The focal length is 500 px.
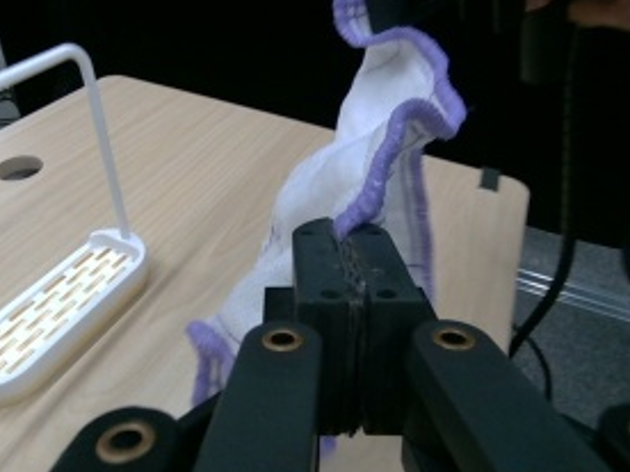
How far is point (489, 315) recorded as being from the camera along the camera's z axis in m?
0.419

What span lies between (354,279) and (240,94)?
51.86 inches

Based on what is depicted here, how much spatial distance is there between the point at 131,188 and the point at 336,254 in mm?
461

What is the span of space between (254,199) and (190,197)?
6.6cm

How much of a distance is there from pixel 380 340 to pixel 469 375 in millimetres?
18

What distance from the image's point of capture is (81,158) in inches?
21.44

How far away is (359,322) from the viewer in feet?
0.263

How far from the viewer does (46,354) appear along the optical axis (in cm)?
33.0

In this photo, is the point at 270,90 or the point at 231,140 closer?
the point at 231,140

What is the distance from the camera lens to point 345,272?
0.091 metres

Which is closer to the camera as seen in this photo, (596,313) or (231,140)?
(231,140)

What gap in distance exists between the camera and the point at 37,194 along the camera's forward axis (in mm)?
489

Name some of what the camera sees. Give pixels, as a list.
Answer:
- cloth (359, 194)

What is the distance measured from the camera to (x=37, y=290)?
378 mm

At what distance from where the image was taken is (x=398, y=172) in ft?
0.435

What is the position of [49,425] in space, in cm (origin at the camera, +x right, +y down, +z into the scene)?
(-17.1, 12.2, 31.4)

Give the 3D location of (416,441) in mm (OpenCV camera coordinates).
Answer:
(15, 31, 77)

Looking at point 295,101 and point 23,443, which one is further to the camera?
point 295,101
